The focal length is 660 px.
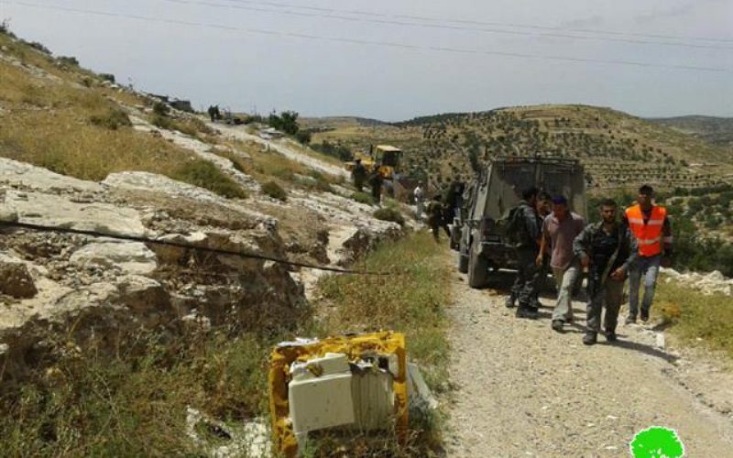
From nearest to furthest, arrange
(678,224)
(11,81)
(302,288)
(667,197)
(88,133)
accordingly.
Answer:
(302,288) < (88,133) < (11,81) < (678,224) < (667,197)

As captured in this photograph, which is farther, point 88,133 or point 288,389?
point 88,133

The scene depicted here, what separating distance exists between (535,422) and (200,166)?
812 centimetres

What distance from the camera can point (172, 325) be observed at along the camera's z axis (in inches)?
194

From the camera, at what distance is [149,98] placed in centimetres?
3866

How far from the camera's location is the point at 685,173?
64.2 meters

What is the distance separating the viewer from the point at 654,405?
554 cm

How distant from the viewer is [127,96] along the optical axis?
112 feet

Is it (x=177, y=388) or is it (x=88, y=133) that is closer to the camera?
(x=177, y=388)

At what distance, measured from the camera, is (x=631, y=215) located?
834 cm

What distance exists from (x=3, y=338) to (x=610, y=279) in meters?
5.99

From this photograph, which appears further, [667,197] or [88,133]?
[667,197]

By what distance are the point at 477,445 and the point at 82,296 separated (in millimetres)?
2876

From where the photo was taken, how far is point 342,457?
12.6ft

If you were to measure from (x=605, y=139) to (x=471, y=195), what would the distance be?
70652mm

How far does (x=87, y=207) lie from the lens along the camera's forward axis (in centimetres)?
574

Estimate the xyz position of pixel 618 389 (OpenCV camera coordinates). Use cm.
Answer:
(225, 144, 589)

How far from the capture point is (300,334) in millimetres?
5949

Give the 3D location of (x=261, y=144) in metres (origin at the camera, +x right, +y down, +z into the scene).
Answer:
(-5.43, -4.39, 34.06)

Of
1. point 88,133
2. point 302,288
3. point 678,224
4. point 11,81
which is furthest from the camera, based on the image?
point 678,224

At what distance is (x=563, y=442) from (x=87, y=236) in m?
3.94

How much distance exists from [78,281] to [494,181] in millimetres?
7588

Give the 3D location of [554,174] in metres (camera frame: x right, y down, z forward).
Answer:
(3.11, -0.90, 10.86)
